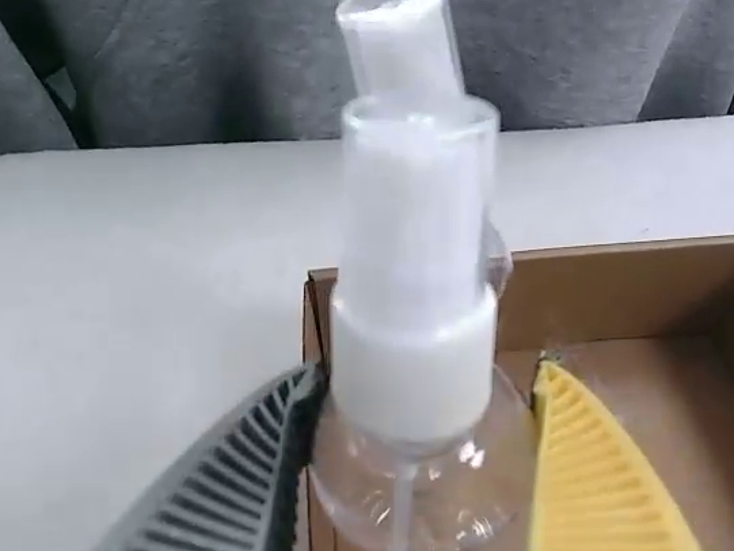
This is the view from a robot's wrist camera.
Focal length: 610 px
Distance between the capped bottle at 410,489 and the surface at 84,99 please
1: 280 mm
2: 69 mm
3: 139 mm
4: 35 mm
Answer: 1
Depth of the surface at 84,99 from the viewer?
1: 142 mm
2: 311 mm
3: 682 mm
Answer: 2
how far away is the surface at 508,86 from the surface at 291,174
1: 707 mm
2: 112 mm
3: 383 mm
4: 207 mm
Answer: 2
